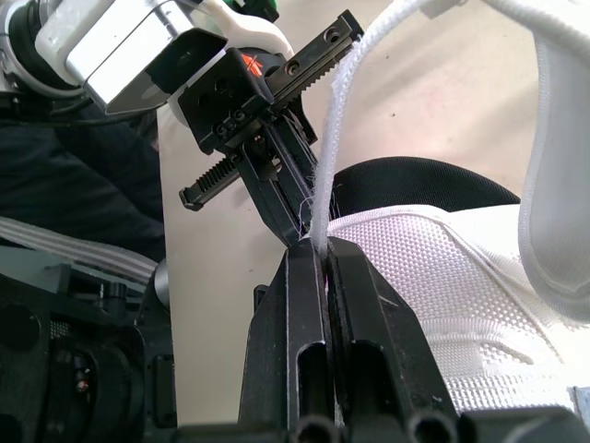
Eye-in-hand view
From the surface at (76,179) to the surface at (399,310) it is 691 mm.
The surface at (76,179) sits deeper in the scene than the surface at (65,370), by 373 mm.
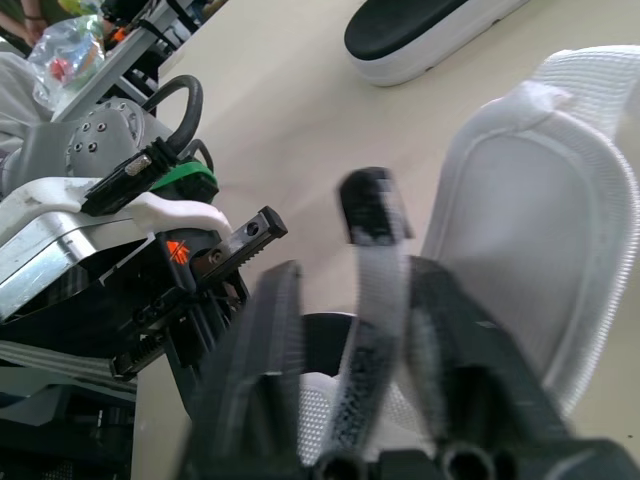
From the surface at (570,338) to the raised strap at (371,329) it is 41 mm.
